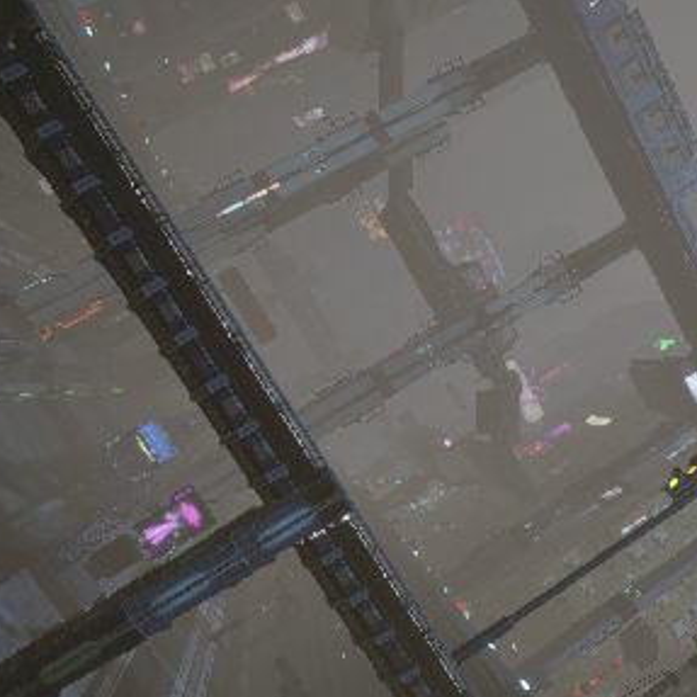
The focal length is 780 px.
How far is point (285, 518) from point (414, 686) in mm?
5906

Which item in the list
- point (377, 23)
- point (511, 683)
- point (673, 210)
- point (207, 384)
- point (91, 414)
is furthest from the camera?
point (377, 23)

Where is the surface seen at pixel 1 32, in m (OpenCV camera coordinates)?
(-7.62, -6.98, 21.26)

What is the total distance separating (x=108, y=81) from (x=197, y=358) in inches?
1931

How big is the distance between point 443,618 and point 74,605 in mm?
19424

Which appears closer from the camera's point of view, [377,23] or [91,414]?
[91,414]

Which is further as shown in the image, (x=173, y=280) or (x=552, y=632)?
(x=552, y=632)

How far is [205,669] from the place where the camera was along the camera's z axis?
45284mm

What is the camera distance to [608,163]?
5764 centimetres

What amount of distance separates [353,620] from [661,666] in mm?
63600

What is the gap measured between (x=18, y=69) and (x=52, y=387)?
39.9 meters

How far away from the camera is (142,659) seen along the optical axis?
37624 mm

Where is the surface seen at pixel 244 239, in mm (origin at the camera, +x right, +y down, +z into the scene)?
(-7710, -8269, 68357)

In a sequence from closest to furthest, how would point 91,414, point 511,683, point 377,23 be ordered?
point 511,683 < point 91,414 < point 377,23

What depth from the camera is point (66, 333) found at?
2632 inches

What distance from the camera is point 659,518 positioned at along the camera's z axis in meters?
21.1

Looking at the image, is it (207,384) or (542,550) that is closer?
(207,384)

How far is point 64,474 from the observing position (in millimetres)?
49807

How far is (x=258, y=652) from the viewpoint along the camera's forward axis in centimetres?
5694

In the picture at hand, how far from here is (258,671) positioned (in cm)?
5282

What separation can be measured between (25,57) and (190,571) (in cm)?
1243

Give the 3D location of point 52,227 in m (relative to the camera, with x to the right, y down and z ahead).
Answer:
(-27.78, -10.88, 86.56)

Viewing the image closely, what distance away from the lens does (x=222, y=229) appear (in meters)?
57.7
